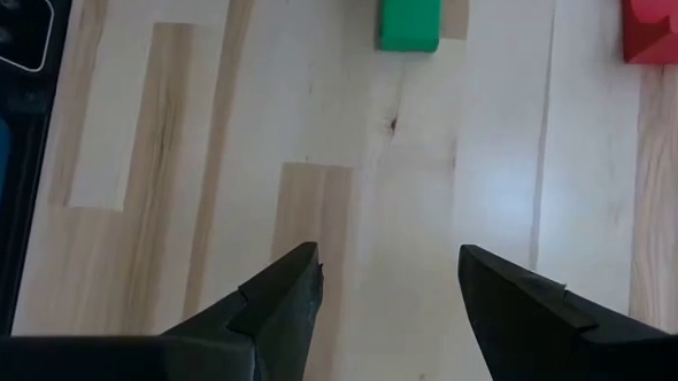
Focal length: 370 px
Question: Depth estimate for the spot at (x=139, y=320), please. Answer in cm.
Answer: 20.1 cm

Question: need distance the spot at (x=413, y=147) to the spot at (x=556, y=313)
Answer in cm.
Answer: 13.6 cm

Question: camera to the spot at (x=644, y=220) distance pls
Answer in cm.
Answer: 17.1 cm

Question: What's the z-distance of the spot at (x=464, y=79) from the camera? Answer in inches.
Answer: 7.5 in

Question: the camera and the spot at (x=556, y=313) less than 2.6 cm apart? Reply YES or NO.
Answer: NO

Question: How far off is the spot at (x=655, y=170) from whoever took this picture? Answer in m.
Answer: 0.172 m

